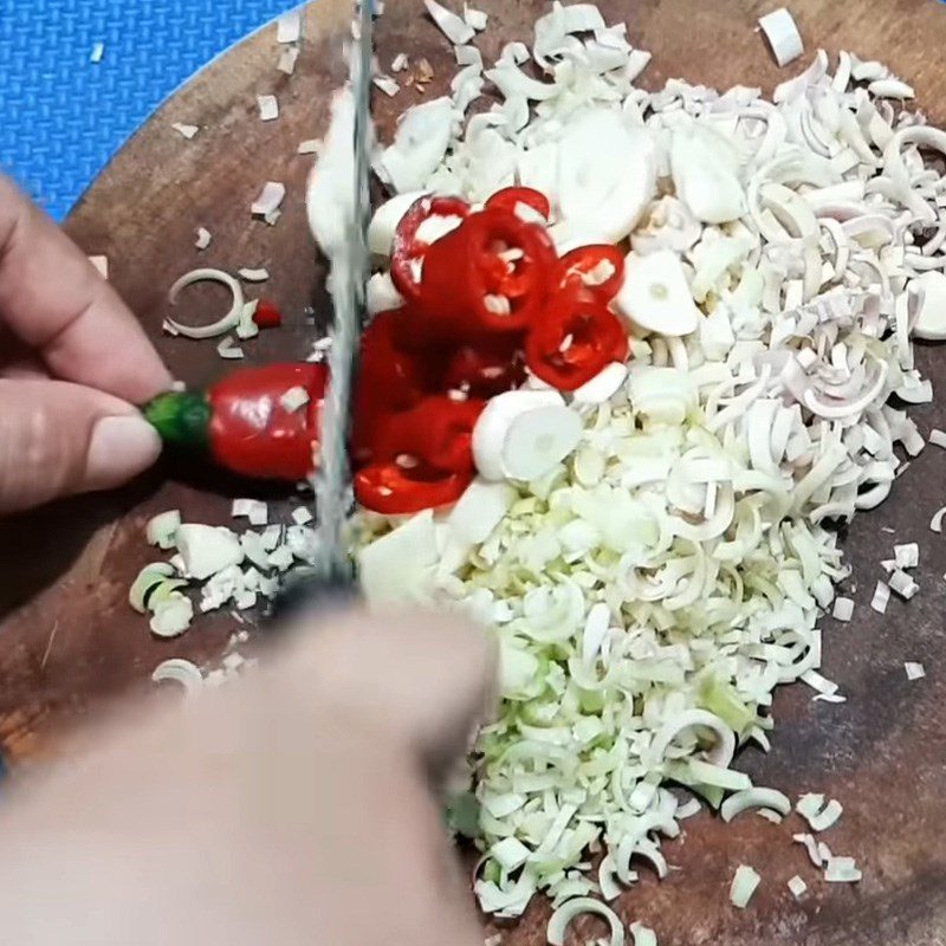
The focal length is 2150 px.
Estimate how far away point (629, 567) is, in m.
0.402
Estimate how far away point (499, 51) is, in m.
0.441
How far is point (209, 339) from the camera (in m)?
0.430
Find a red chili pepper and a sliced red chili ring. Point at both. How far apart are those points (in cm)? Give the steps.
Red chili pepper: at (248, 420), depth ~ 41.2 cm
Sliced red chili ring: at (488, 274), depth ~ 40.1 cm
Gap across the image ~ 5.3 cm
Depth gap = 41.2 - 40.1 = 1.1 cm
Total distance = sqrt(gap across the image**2 + depth gap**2) = sqrt(5.3**2 + 1.1**2) = 5.4 cm
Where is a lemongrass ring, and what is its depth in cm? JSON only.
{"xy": [220, 322], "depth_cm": 42.8}
